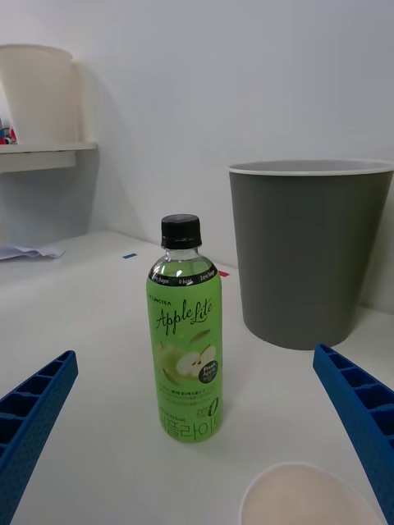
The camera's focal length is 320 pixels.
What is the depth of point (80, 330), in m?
0.489
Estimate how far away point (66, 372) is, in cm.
13.4
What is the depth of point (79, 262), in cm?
76.4
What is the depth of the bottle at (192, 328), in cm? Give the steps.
True size: about 6.1 cm
Opposite edges: (149, 328), (222, 328)
Size in the image = 222 - 149 = 73 px
Distance = focal length * true size / size in the image = 320 * 6.1 / 73 = 26.7 cm
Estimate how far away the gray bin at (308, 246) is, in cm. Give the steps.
True size: about 16.6 cm
Opposite edges: (237, 256), (370, 254)
Size in the image = sqrt((370 - 237)^2 + (256 - 254)^2) = 133 px
Distance = focal length * true size / size in the image = 320 * 16.6 / 133 = 39.9 cm
